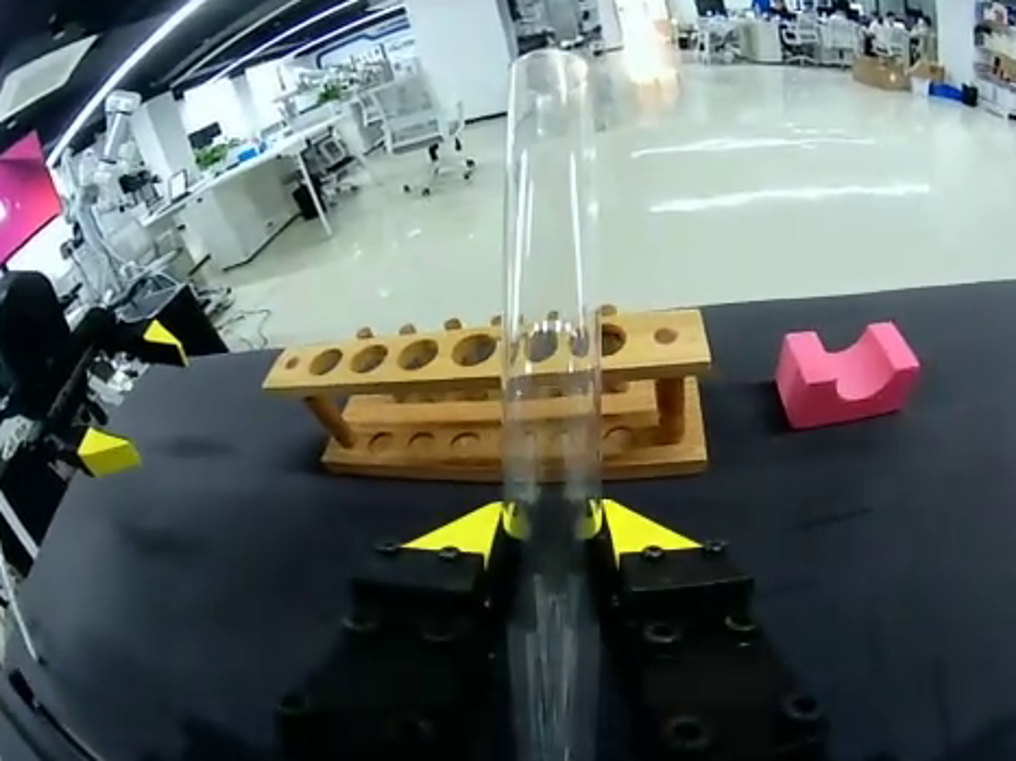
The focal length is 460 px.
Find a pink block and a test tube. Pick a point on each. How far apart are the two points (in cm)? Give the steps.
Pink block: pixel (857, 382), depth ≈ 22.7 cm
Test tube: pixel (552, 389), depth ≈ 9.6 cm
Offset in the image plane ≈ 17.2 cm
Depth offset = 22.7 - 9.6 = 13.1 cm
Distance = sqrt(offset in the image plane^2 + depth offset^2) = sqrt(17.2^2 + 13.1^2) = 21.6 cm
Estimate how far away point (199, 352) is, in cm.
146.6
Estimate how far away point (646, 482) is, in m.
0.234
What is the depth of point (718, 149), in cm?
288.0
